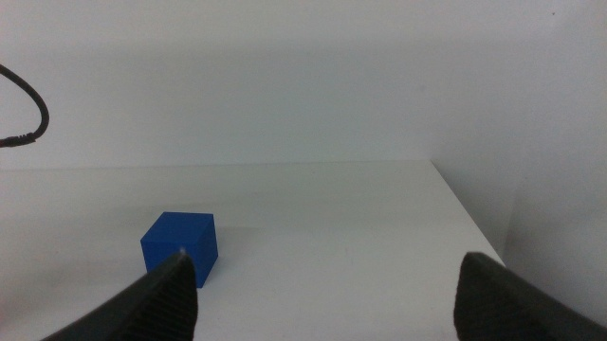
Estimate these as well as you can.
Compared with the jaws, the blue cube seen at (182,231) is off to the left.
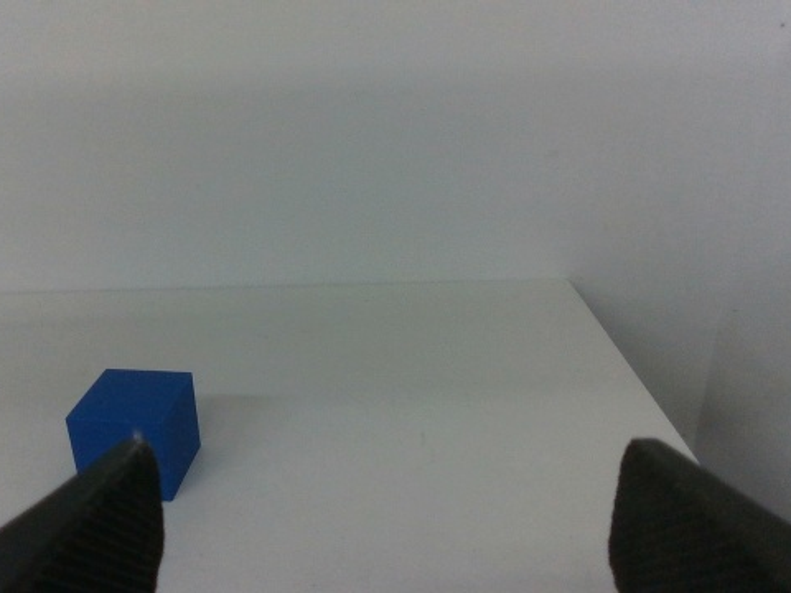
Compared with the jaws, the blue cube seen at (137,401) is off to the left.
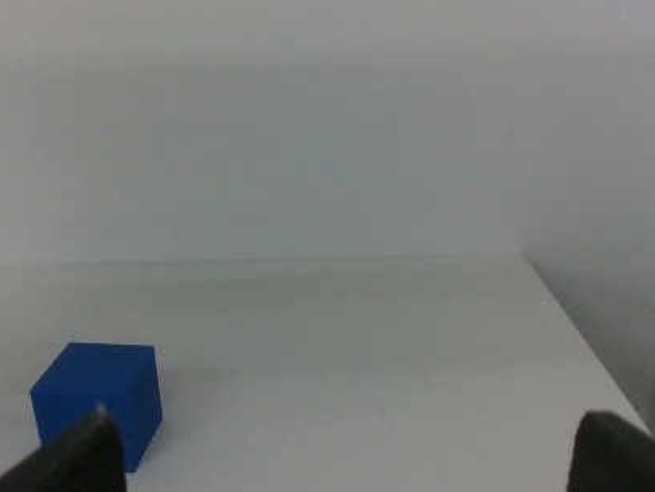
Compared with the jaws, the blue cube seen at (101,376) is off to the left.
